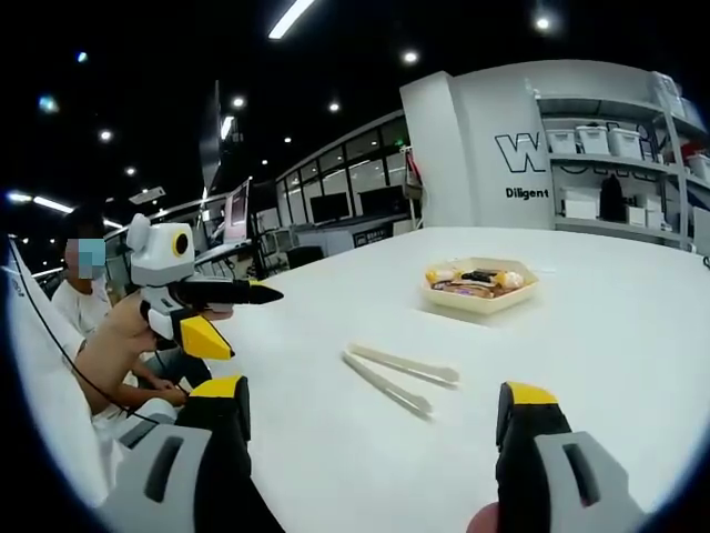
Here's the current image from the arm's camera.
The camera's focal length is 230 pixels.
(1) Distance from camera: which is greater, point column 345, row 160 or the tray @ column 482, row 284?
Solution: I think point column 345, row 160.
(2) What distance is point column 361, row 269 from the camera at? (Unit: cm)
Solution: Close to 64.6 cm.
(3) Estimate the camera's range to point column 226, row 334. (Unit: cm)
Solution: Roughly 36.7 cm.
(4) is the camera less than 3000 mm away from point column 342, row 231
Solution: Yep
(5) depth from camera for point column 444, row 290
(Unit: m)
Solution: 0.375 m or so.
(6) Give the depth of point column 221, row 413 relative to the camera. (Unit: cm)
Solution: About 6.6 cm.
